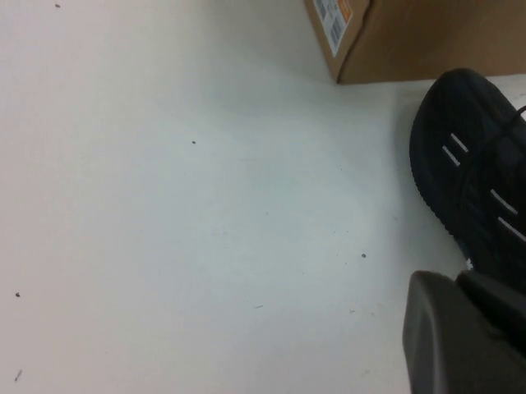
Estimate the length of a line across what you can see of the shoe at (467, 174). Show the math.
Physical size ≈ 15.2 cm
Edges: (467, 69), (467, 249)
Apparent size = 249 − 69 = 180 px
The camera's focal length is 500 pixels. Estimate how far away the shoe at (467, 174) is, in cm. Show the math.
Depth = focal length × physical size ÷ apparent size = 500 × 15.2 ÷ 180 = 42.2 cm
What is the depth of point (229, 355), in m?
0.33
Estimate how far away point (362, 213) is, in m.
0.40
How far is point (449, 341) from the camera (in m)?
0.08
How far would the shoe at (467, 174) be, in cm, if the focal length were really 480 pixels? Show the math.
Depth = focal length × physical size ÷ apparent size = 480 × 15.2 ÷ 180 = 40.5 cm
